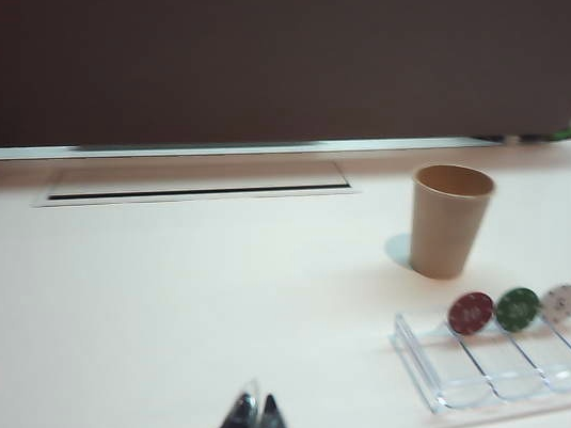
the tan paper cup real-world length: 0.108 meters
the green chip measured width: 0.036 meters
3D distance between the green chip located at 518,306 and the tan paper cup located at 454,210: 0.092 meters
